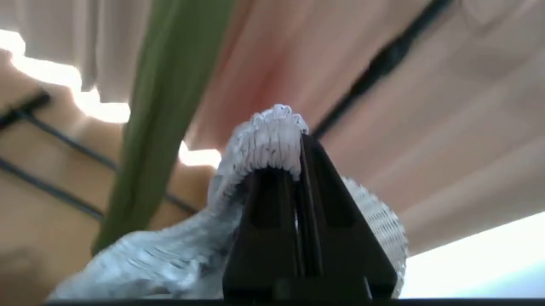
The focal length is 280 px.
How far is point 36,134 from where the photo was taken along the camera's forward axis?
77.4 cm

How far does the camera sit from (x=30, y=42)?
0.83m

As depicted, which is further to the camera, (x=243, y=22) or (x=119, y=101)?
(x=119, y=101)

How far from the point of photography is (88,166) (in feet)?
2.61

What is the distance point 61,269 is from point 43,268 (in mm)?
37

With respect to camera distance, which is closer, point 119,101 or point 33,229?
point 33,229

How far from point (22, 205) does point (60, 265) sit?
18.4 cm

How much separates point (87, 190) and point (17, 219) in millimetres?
157

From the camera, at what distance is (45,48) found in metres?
0.84

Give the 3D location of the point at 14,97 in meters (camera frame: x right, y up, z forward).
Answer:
(-0.757, 0.163, 0.798)

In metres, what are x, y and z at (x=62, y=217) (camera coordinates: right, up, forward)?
(-0.545, -0.170, 0.707)

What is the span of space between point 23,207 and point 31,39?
519 millimetres

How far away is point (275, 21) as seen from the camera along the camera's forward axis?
64.6 cm

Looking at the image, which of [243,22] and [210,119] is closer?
[243,22]

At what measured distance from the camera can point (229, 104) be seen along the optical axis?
2.807 feet

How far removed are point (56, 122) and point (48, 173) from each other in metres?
0.17

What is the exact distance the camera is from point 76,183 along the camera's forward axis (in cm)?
76.0

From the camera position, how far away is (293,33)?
0.66 meters

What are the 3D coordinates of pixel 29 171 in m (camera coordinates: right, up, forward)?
(-0.646, -0.051, 0.721)

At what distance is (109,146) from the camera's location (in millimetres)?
851

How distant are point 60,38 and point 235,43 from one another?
1.837ft
